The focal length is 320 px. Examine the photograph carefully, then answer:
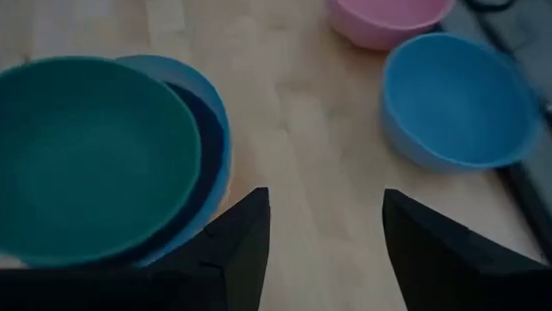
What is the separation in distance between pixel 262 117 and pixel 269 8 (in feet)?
0.544

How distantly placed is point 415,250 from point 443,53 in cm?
32.2

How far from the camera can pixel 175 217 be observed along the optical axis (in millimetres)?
223

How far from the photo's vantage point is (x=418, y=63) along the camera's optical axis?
336mm

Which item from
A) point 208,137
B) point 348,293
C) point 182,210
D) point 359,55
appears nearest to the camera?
point 182,210

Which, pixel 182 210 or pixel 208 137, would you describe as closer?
pixel 182 210

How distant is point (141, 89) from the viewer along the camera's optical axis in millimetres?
247

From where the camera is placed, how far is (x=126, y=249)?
0.203 meters

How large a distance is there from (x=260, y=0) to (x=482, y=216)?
1.227 ft

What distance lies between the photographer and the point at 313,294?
290 millimetres

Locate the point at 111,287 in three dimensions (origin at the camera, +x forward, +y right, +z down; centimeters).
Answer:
(3.9, -1.9, 1.5)

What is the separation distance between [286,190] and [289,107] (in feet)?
0.321

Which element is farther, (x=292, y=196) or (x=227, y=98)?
(x=227, y=98)

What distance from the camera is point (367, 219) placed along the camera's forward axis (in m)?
0.319

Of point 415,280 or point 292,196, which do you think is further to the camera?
point 292,196

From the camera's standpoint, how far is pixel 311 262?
301 millimetres

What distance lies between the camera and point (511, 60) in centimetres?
136.4

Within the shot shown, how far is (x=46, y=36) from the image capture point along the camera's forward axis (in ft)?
1.269

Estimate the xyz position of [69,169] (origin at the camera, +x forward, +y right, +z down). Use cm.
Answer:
(24.7, -15.4, 1.1)

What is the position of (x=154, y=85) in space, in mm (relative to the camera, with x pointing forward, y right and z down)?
(244, -91, -52)

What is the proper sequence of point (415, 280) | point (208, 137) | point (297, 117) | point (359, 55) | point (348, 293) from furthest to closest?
point (359, 55) > point (297, 117) > point (348, 293) > point (208, 137) > point (415, 280)

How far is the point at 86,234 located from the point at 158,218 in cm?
5.1

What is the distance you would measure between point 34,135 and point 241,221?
0.775 ft
